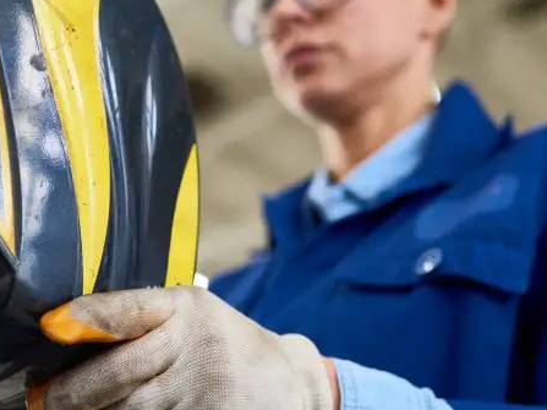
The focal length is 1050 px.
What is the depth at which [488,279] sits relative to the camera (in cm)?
79

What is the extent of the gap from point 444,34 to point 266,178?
447 centimetres

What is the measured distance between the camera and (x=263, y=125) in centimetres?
520

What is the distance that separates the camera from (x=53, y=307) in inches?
21.5

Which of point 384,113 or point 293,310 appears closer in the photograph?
point 293,310

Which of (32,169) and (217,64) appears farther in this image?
(217,64)

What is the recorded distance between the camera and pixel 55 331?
1.74 ft

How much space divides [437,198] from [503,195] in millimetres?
82

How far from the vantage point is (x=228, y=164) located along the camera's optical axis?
556 centimetres

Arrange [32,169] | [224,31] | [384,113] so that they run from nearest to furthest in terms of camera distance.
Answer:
[32,169] → [384,113] → [224,31]

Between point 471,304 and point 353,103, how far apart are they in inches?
13.1

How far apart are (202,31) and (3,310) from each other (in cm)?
405

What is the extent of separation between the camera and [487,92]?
194 inches

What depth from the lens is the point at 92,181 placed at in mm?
577

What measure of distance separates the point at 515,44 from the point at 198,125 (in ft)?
5.02

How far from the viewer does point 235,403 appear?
1.87ft

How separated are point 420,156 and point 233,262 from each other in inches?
199

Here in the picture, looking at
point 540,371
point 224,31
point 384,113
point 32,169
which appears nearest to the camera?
point 32,169

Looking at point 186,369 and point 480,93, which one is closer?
point 186,369

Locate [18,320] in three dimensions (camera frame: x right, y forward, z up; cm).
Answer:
(-13, 54, -6)

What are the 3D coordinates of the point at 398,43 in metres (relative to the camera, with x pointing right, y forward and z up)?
(0.13, 1.08, 0.16)

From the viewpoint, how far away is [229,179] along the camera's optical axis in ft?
18.7

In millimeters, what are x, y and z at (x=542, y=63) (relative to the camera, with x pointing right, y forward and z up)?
(1250, 5014, 660)
